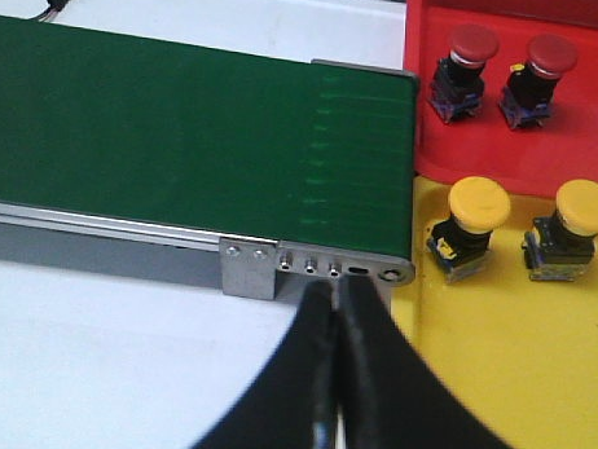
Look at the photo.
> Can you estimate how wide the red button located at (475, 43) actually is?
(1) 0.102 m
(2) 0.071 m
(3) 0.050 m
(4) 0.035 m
4
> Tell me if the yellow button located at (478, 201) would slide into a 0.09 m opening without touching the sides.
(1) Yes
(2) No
1
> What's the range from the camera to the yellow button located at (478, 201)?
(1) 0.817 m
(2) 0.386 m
2
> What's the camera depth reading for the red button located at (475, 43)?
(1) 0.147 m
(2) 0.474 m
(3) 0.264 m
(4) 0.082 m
2
